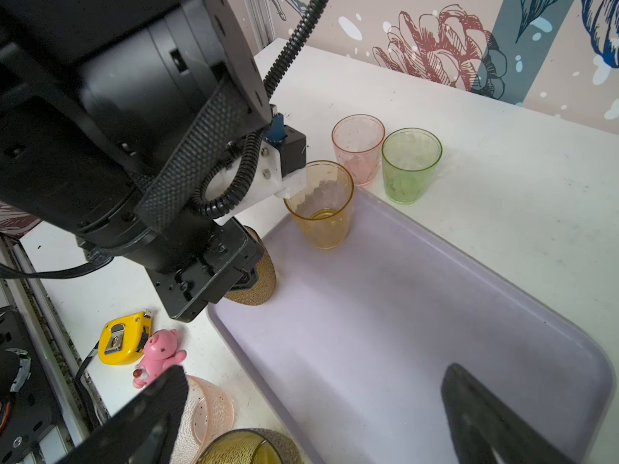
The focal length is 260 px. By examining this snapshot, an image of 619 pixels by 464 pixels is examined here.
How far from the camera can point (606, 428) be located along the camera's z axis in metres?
0.235

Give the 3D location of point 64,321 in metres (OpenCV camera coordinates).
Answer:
(-0.354, 0.122, 0.387)

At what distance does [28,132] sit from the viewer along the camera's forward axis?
0.094 metres

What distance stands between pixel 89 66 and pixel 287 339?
0.965ft

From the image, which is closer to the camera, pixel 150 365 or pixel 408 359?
pixel 408 359

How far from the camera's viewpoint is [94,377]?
13.40 inches

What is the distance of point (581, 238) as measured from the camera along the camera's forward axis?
12.44 inches

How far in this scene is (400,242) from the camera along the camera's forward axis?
0.353 m

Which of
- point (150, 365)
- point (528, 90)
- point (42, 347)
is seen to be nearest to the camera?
point (150, 365)

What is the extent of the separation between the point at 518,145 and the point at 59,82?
0.519m

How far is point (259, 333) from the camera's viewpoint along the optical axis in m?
0.328

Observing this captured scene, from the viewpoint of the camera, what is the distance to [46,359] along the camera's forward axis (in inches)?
14.04

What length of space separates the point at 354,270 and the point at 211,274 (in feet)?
0.710

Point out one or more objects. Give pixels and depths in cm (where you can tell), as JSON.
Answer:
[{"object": "amber glass", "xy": [320, 205]}, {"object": "tray", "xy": [407, 321], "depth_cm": 30.4}]

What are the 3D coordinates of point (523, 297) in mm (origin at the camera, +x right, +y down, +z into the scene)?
(241, 69, 289)

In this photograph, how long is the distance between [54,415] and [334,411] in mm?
329

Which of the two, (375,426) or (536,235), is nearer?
(375,426)

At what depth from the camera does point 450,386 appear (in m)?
0.090
